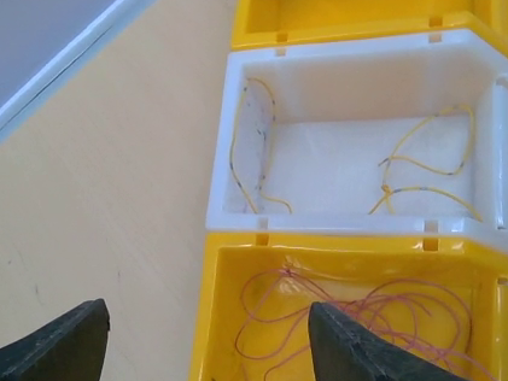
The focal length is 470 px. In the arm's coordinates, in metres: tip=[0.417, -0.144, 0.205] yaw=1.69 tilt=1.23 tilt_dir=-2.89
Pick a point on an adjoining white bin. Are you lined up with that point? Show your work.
Adjoining white bin: pixel (314, 113)
Going straight down, the gripper lands at: (308, 363)
Gap right in the image ≈ 0.018 m
Gap up in the image ≈ 0.175 m
Image right, in the arm's axes = (cos(yaw), sin(yaw)) = (cos(1.69), sin(1.69)) = (-0.119, 0.993)
Image up, in the arm's axes = (-sin(yaw), cos(yaw)) = (-0.993, -0.119)
Move = gap right × image right + gap up × image up = 0.018 × (-0.119, 0.993) + 0.175 × (-0.993, -0.119) = (-0.176, -0.003) m
New position = tip + move = (0.417, -0.144) + (-0.176, -0.003) = (0.241, -0.147) m
Length of the move = √((-0.176)² + (-0.003)²) = 0.176 m
Lined up (within 0.02 m)? 0.176 ≥ 0.02, so no
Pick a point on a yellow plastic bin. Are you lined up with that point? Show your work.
Yellow plastic bin: pixel (292, 1)
Going straight down, the gripper lands at: (308, 363)
Gap right in the image ≈ 0.007 m, after correcting for the viewing angle (in raw pixels, the point is left of the landing spot)
Gap up in the image ≈ 0.290 m
Image right, in the arm's axes = (cos(yaw), sin(yaw)) = (cos(1.69), sin(1.69)) = (-0.119, 0.993)
Image up, in the arm's axes = (-sin(yaw), cos(yaw)) = (-0.993, -0.119)
Move = gap right × image right + gap up × image up = 0.007 × (-0.119, 0.993) + 0.290 × (-0.993, -0.119) = (-0.289, -0.028) m
New position = tip + move = (0.417, -0.144) + (-0.289, -0.028) = (0.128, -0.172) m
Length of the move = √((-0.289)² + (-0.028)²) = 0.290 m
Lined up (within 0.02 m)? 0.290 ≥ 0.02, so no
